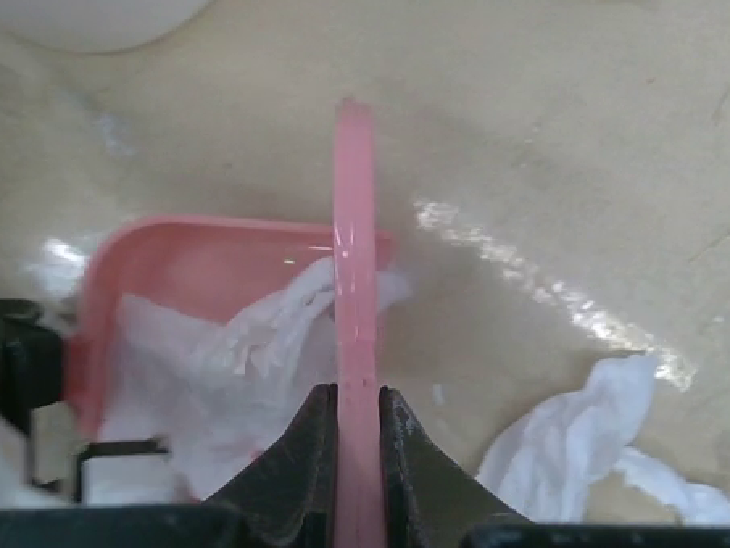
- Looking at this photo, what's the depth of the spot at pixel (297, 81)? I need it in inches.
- ~11.4 inches.
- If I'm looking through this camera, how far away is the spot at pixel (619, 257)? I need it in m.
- ~0.272 metres.
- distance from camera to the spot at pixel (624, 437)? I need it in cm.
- ~26.3 centimetres.
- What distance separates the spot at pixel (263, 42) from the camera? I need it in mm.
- ~291 millimetres.
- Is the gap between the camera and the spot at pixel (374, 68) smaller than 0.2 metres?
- No.
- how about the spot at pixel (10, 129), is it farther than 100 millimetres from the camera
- Yes.
